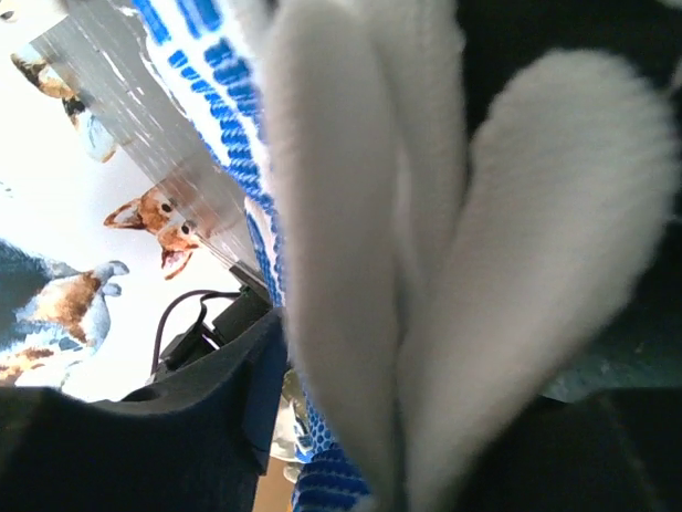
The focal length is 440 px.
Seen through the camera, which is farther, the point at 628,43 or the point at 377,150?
the point at 377,150

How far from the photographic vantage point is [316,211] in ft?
0.203

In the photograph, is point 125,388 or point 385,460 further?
point 125,388

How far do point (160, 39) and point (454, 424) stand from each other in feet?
0.309

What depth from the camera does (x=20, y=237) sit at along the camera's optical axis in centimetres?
64.5

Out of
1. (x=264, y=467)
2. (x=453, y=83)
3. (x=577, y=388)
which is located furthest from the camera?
(x=264, y=467)

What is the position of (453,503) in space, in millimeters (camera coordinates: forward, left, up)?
(66, -17, -38)

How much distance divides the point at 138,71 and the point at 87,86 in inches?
10.19

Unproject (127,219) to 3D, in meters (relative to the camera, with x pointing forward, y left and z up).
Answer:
(0.711, 0.350, 0.060)

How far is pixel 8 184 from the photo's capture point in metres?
0.627

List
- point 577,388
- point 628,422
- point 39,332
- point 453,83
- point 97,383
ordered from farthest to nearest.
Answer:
point 97,383, point 39,332, point 577,388, point 453,83, point 628,422

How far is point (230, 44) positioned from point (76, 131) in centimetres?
70.6

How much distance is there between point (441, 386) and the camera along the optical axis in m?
0.063

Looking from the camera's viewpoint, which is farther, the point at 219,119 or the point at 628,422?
the point at 219,119

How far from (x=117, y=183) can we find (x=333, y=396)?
733 millimetres

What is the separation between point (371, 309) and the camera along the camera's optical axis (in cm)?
6.8

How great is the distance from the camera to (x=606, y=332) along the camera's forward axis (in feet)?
0.221

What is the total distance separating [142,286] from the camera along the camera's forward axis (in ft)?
2.430

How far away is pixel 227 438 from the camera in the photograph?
0.239 ft

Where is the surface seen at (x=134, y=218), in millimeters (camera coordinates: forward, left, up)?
(715, 341, 62)

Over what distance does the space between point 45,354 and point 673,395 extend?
83.6 cm

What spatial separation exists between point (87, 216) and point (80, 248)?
53 mm

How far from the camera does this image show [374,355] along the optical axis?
0.070 m
